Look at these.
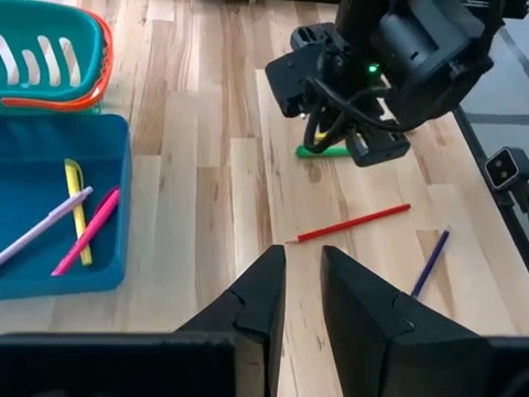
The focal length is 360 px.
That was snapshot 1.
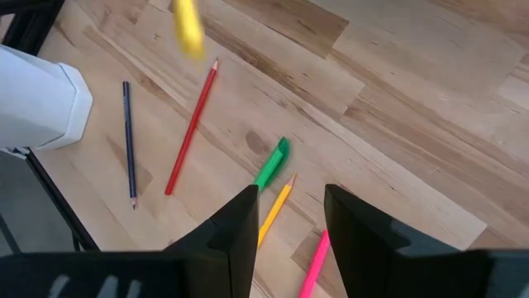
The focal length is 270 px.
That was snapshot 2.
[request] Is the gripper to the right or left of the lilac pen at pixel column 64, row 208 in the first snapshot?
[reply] right
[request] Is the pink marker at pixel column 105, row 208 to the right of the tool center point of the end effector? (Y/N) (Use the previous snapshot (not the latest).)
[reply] N
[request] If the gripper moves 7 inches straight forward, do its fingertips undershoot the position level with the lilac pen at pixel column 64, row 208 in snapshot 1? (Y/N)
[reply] Y
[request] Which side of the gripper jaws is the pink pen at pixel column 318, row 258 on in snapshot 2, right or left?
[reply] right
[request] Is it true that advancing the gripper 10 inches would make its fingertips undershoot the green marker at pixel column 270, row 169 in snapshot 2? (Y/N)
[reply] N
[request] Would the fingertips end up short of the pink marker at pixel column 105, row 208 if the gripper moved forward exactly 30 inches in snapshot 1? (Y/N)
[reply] N
